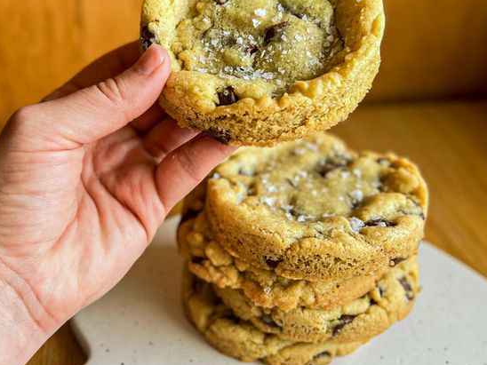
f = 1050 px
What depth does the camera see the chocolate chip cookie near 262,37 at in cm? Digits only.
Answer: 39.9
